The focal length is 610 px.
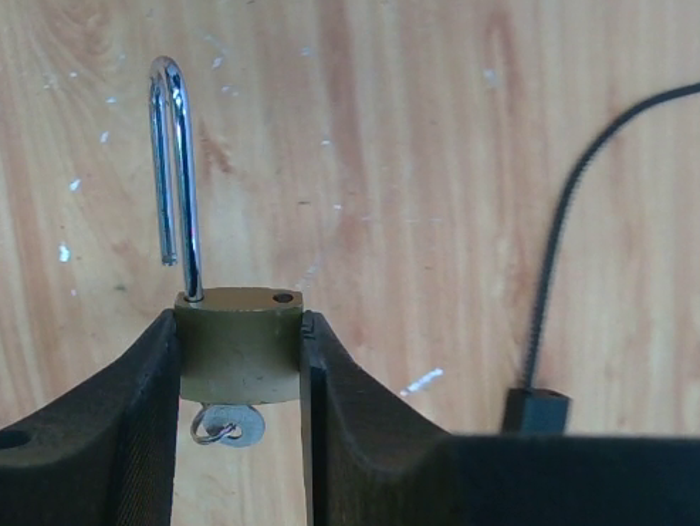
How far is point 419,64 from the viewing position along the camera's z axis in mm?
290

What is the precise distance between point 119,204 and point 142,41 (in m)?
0.063

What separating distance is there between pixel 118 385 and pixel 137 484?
0.60 inches

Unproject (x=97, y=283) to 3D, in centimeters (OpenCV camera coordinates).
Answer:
(-9.9, 0.8, 22.8)

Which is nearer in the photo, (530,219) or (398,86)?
(398,86)

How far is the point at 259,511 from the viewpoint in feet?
0.929

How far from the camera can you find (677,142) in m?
0.396

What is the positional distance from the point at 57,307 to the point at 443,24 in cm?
21.5

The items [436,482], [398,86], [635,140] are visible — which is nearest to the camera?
[436,482]

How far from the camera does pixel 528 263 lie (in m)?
0.347

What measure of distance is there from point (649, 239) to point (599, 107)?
93 mm

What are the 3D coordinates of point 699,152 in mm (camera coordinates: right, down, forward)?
(215, -69, 407)

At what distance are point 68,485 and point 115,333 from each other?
0.185m

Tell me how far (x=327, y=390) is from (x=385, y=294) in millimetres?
205

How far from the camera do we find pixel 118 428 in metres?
0.081

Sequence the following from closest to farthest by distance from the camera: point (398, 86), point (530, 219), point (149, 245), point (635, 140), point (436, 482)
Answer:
1. point (436, 482)
2. point (149, 245)
3. point (398, 86)
4. point (530, 219)
5. point (635, 140)

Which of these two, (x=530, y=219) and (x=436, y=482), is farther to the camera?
(x=530, y=219)

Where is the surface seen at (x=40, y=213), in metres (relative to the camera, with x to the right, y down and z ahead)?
(-0.115, -0.018, 0.213)

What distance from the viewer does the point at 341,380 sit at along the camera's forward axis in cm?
10.1

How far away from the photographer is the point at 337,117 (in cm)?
27.2

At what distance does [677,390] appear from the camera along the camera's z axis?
0.437m

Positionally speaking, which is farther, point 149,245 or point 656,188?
point 656,188

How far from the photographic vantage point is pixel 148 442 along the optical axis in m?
0.101
